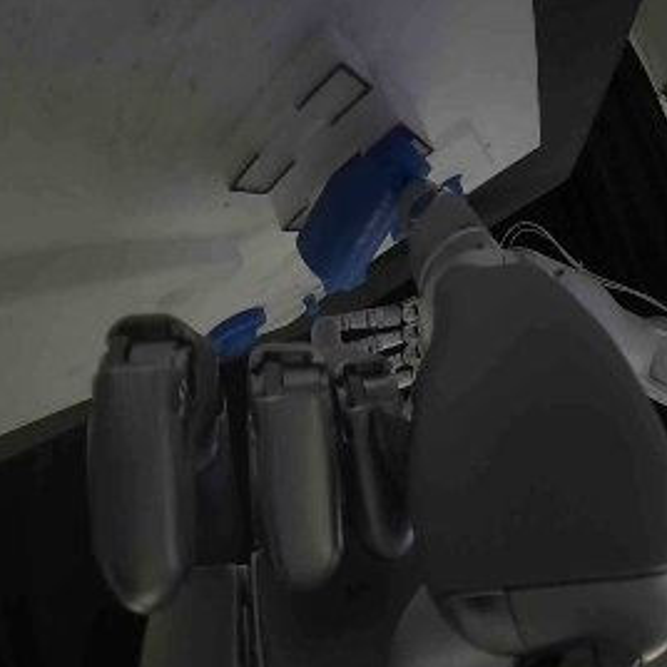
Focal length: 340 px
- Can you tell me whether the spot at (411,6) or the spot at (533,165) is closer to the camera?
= spot at (411,6)
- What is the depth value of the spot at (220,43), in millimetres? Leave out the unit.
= 76
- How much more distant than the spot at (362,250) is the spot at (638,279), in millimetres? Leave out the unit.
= 760
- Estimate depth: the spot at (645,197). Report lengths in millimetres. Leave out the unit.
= 829
